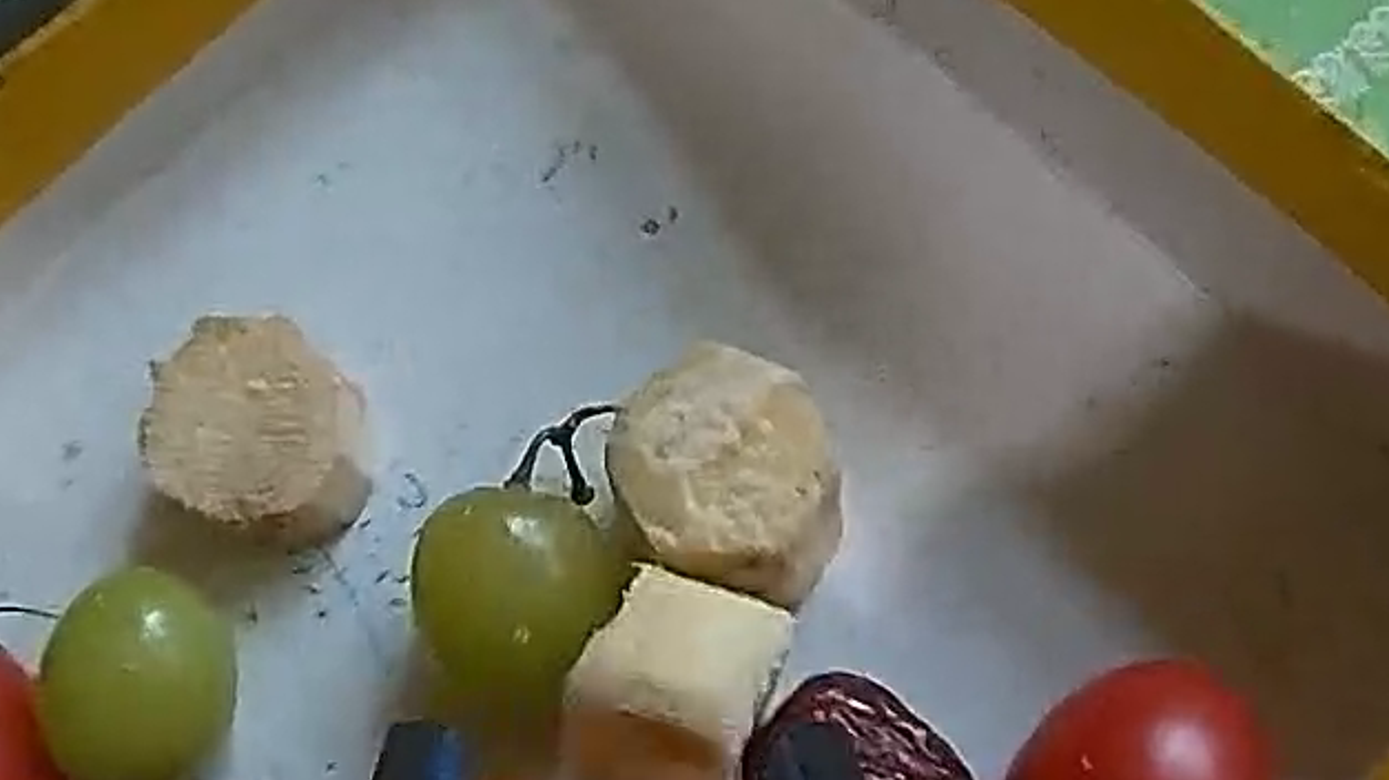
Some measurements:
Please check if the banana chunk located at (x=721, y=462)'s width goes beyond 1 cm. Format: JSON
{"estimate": true}

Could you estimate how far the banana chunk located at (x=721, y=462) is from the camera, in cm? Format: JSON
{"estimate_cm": 15.3}

